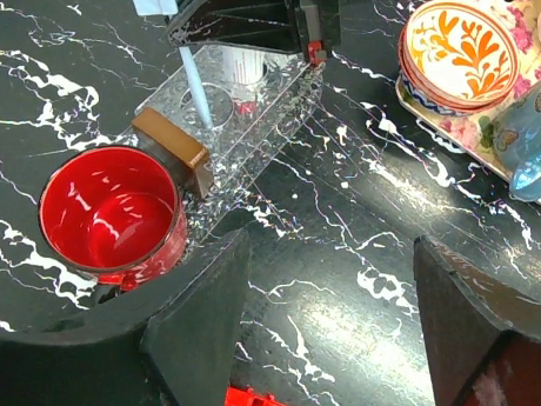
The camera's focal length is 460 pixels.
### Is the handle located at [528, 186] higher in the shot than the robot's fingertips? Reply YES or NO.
YES.

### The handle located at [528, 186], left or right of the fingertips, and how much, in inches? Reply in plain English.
The left-right offset of the handle located at [528, 186] with respect to the end effector is 6.7 in right.

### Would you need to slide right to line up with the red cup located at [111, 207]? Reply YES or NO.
NO

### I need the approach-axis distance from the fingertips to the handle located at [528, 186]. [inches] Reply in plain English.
Looking down the gripper's axis, the fingertips are behind the handle located at [528, 186] by 7.1 in.

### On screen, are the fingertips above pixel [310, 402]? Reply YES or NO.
YES.

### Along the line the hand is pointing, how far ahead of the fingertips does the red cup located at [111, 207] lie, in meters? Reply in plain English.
Along the tool axis, the red cup located at [111, 207] sits beyond the tool tip by 0.143 m.

